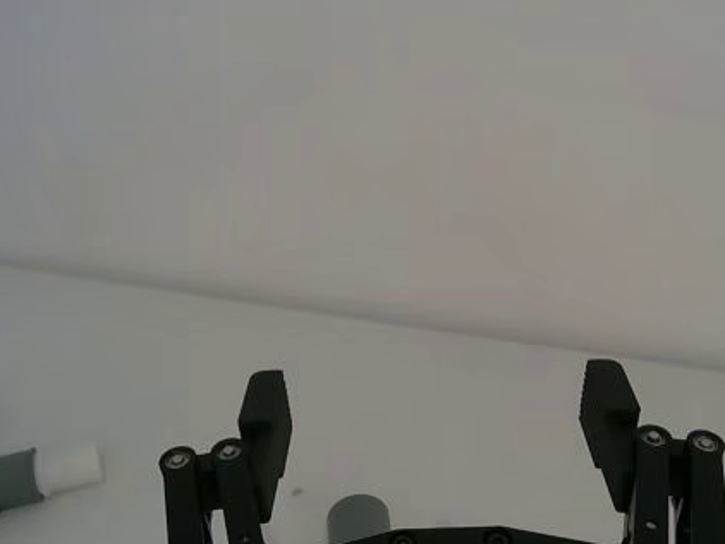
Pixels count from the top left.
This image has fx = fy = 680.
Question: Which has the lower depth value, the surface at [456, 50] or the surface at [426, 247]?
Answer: the surface at [456, 50]

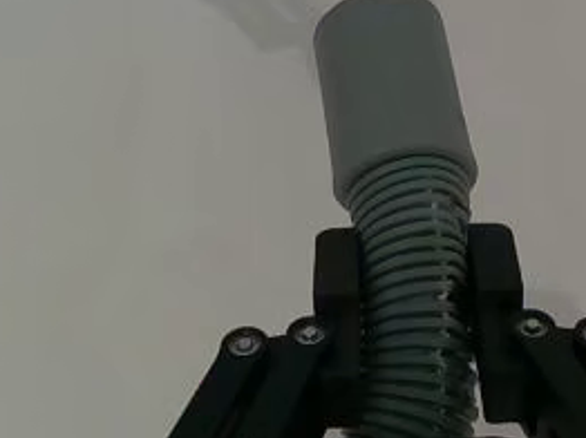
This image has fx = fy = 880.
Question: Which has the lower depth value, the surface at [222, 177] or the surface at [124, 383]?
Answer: the surface at [124, 383]

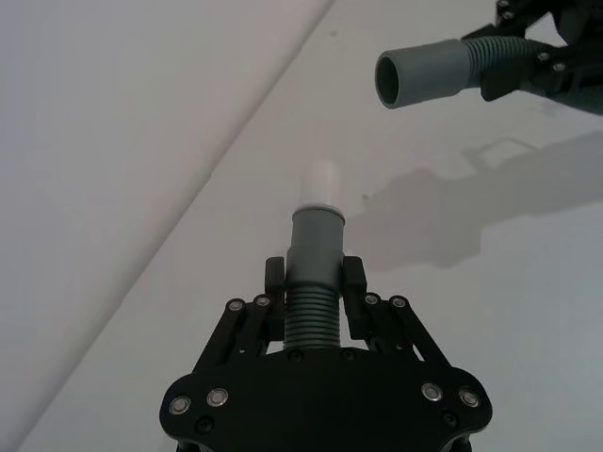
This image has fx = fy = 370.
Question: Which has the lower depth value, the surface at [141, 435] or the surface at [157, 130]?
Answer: the surface at [141, 435]

